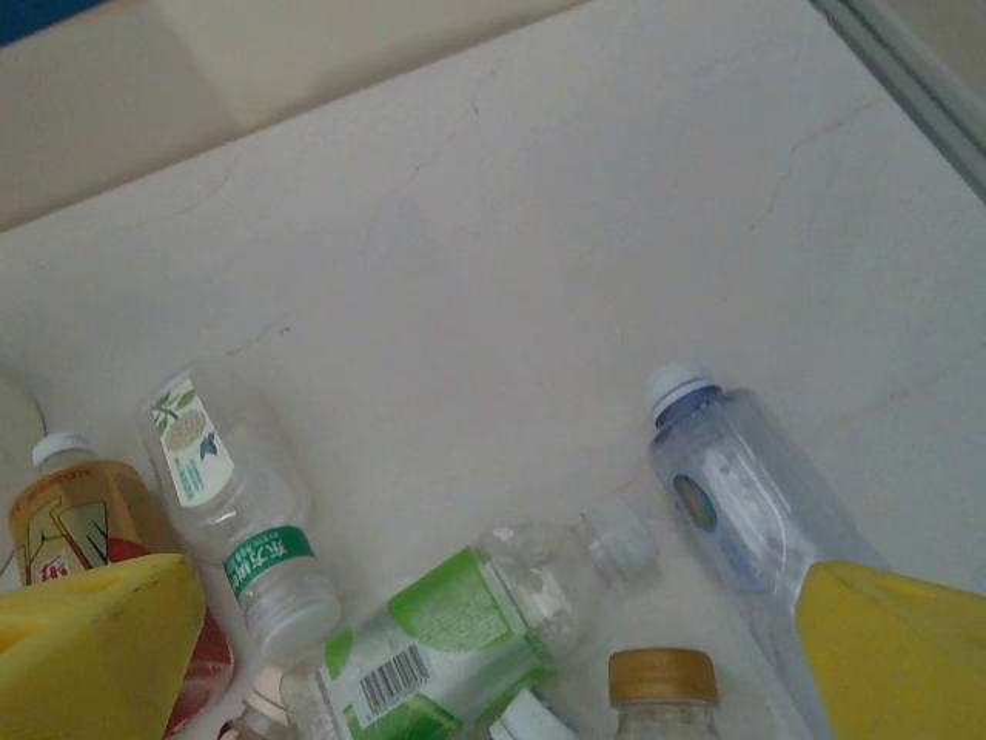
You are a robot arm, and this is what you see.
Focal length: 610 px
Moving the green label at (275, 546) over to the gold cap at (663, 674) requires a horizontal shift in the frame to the right.
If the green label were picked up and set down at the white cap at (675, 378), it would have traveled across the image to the right.
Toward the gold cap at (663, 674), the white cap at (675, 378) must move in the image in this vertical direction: down.
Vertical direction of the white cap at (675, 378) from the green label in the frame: up
